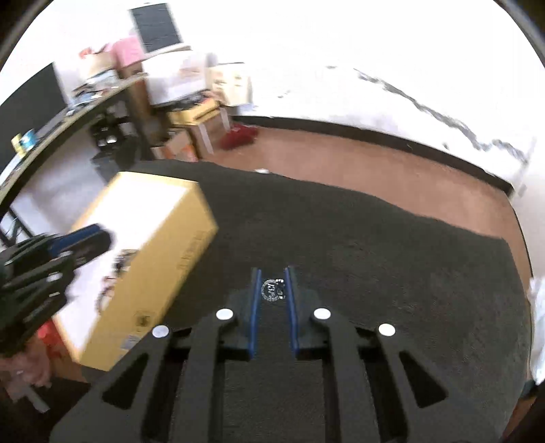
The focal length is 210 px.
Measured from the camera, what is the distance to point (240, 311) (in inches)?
3.21

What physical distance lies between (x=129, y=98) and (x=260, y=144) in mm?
942

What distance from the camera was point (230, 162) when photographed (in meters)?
1.325

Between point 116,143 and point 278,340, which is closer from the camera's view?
point 278,340

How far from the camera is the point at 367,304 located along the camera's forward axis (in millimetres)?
249

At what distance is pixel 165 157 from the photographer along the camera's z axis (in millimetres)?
1128

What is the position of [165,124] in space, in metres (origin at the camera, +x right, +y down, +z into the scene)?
(-0.802, -0.731, 1.276)

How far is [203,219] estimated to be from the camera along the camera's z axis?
0.333m

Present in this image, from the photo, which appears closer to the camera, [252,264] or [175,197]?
[252,264]

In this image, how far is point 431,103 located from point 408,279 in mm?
1301

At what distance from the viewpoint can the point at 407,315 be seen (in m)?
0.226

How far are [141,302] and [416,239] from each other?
0.441 m

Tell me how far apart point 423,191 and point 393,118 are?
0.527 metres

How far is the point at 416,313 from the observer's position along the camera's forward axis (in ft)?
0.735

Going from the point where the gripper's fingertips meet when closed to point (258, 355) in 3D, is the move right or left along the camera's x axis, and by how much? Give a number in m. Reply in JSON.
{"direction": "left", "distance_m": 0.021}

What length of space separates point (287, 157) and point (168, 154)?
746 millimetres

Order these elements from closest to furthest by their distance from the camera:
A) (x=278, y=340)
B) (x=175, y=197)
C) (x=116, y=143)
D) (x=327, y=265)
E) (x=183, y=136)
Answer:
(x=278, y=340) < (x=327, y=265) < (x=175, y=197) < (x=116, y=143) < (x=183, y=136)

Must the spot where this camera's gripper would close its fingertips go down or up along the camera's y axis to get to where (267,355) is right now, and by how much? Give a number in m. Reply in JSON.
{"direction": "down", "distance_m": 0.128}

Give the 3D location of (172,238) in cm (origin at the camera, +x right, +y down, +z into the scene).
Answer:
(-14.5, 2.1, 27.4)

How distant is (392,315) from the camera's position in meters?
0.231

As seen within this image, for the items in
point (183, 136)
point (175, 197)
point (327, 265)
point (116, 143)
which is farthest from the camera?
point (183, 136)

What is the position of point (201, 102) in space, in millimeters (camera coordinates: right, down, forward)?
(-479, -797, 1151)

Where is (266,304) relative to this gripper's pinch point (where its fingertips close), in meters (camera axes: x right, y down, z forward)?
(-0.011, 0.074, 0.140)

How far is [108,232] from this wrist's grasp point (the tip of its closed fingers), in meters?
0.145

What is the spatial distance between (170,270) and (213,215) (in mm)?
146

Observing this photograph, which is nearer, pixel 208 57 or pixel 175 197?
pixel 175 197

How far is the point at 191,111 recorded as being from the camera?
1.098 m
